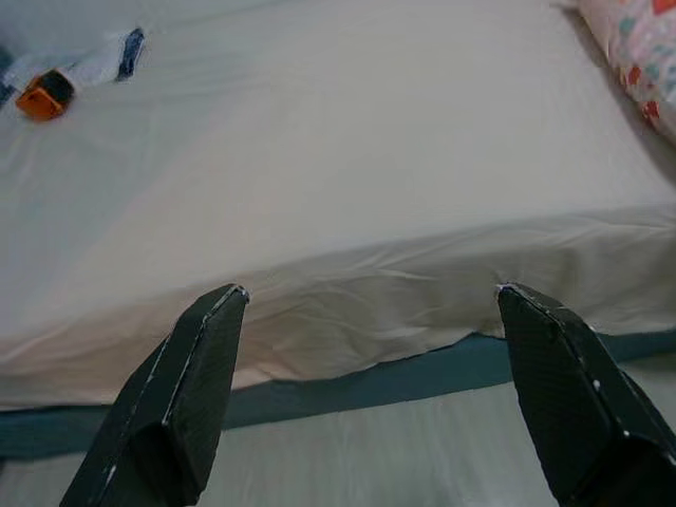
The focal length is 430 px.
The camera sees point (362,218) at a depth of 52.9 centimeters.
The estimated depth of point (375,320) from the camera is 55.3 centimeters.
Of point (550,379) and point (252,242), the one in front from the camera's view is point (550,379).
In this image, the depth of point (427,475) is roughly 73.9 centimeters.
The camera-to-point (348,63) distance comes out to 81.1 centimeters.
